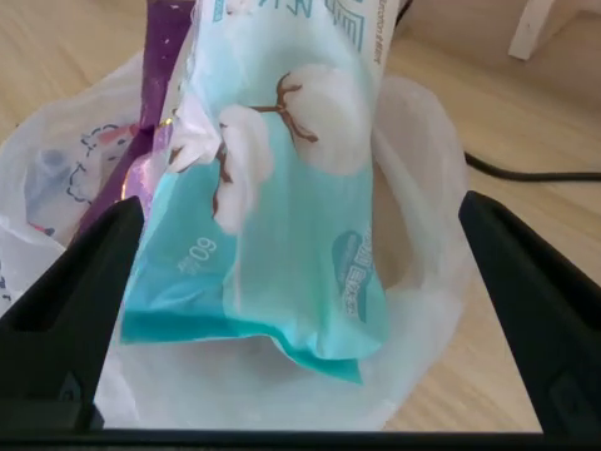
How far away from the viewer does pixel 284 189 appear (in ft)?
0.49

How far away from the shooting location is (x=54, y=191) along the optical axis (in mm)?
253

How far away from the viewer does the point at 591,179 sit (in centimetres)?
32.4

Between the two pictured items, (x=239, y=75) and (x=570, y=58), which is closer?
(x=239, y=75)

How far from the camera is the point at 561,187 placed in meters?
0.32

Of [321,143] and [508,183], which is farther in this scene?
[508,183]

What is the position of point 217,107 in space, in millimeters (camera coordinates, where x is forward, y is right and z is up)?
(155, -32, 46)

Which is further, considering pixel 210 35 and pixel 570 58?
pixel 570 58

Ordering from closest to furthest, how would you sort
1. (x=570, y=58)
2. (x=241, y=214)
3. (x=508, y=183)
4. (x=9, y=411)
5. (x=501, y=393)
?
1. (x=9, y=411)
2. (x=241, y=214)
3. (x=501, y=393)
4. (x=508, y=183)
5. (x=570, y=58)

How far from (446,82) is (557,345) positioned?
0.36 metres

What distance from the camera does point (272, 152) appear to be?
150mm

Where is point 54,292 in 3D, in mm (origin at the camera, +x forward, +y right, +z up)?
(81, -51, -14)

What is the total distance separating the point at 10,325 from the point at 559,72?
18.89 inches

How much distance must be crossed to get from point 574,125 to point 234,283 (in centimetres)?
35.3

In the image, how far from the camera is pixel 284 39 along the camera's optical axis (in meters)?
0.16

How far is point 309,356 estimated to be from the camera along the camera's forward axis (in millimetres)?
156

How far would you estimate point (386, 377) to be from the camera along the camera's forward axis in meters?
0.18

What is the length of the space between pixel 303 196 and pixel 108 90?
0.23 metres

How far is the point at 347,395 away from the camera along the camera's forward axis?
18.0 cm

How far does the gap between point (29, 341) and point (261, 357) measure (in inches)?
5.29

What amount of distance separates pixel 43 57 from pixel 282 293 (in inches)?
17.07

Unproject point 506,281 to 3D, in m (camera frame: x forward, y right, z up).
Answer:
(0.102, 0.050, -0.014)

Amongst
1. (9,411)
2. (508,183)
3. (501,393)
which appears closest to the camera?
(9,411)
